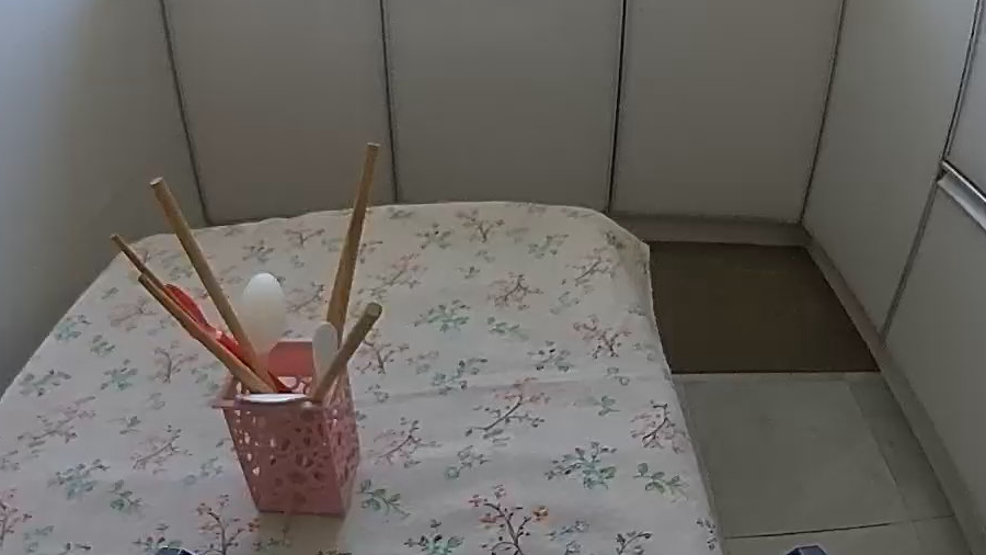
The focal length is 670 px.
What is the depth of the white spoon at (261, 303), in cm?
47.3
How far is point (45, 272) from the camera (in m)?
0.757
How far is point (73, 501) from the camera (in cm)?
45.3
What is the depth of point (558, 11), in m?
1.011
